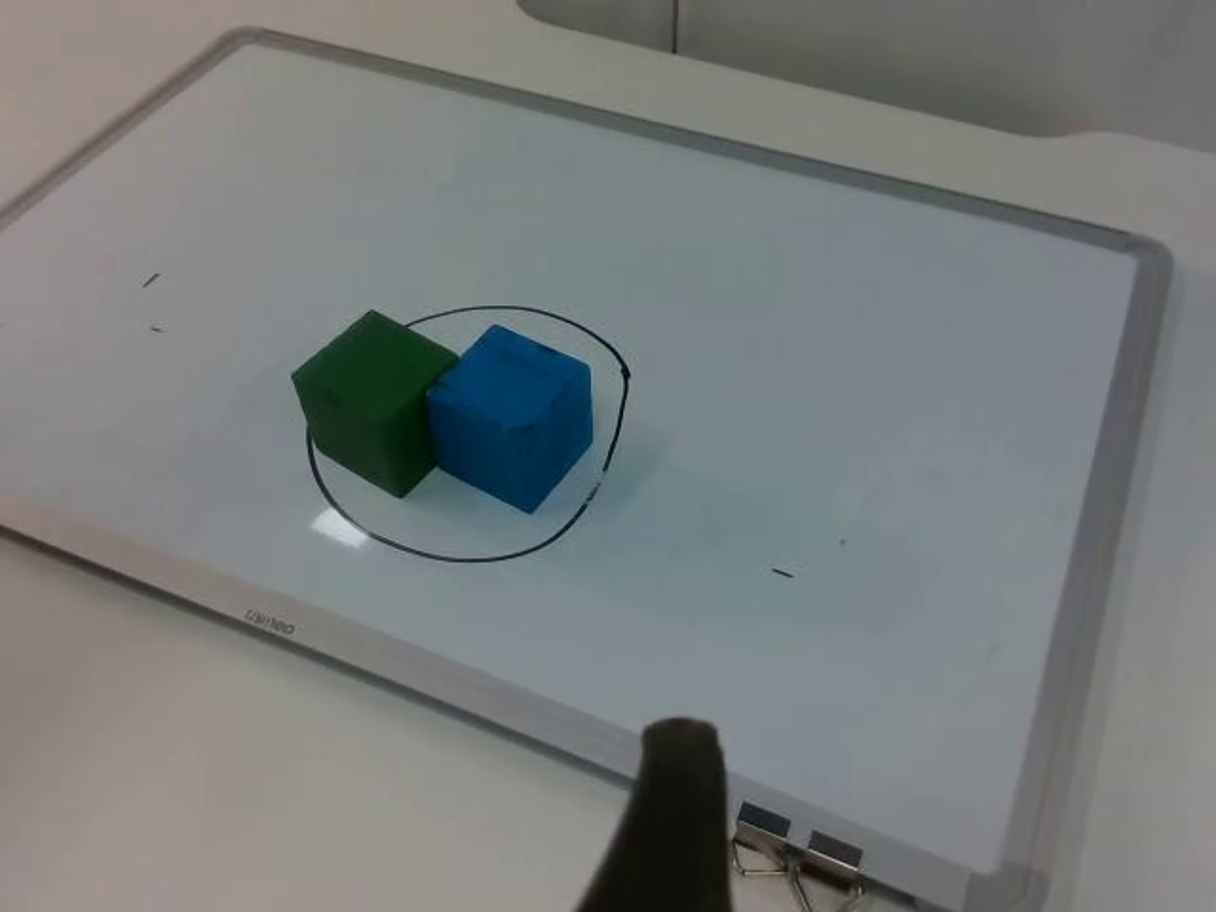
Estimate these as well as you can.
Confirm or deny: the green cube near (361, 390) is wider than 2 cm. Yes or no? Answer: yes
